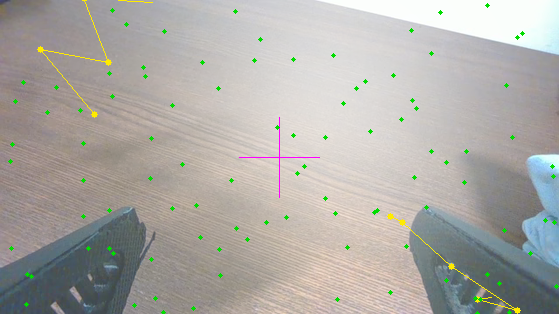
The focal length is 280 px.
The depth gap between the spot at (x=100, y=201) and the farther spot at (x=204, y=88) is 109 millimeters.
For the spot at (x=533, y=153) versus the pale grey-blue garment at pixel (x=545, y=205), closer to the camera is the pale grey-blue garment at pixel (x=545, y=205).
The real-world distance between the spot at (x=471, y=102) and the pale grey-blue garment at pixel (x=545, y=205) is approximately 194 millimeters.
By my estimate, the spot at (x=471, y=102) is 386 millimeters from the camera.
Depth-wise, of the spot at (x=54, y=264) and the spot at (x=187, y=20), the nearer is the spot at (x=54, y=264).
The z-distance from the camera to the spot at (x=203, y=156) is 286 millimeters.
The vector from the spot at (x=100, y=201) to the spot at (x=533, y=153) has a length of 466 millimeters.
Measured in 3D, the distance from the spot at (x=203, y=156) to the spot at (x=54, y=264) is 227 millimeters.
